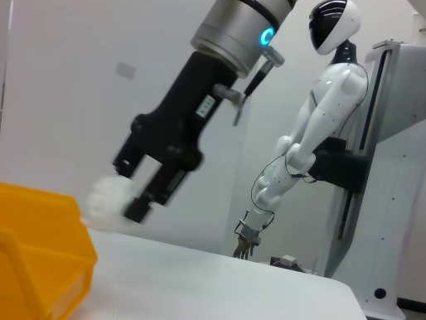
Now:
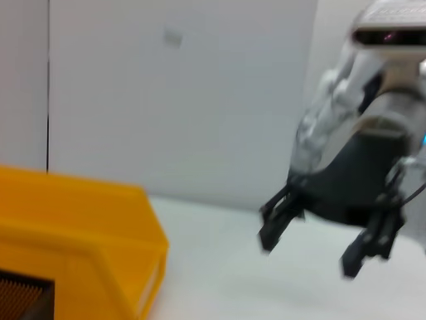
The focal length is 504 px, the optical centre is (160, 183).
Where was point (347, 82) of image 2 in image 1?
[299, 146]
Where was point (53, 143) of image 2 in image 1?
[1, 167]
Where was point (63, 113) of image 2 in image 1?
[13, 137]
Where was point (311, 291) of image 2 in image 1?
[237, 318]
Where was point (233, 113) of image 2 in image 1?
hidden
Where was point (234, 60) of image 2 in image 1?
hidden
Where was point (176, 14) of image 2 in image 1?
[130, 51]
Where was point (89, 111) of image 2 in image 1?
[40, 137]
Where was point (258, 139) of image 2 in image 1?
[202, 176]
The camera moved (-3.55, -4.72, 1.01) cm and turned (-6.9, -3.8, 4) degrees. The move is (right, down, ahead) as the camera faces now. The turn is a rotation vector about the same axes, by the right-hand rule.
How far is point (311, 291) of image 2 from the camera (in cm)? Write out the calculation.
Match in image 1: (237, 318)
Lens distortion: small
With the camera's turn undone = (237, 318) rotated by (6.9, 3.8, -4) degrees = (276, 249)
Parallax in y = 249 - 291 = -42 px
Pixels from centre = 249 - 183 = 66 px
Depth = (focal length · move down - pixels from centre · move ahead) / parallax = (504 · (-4.72) - 66 · 1.01) / (-42) = (-2378.88 - 66.66) / (-42) = -2445.54 / (-42) = 58.2 cm
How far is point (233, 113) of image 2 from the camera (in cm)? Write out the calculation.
Match in image 1: hidden, so can't triangulate
Depth ≈ 78.5 cm
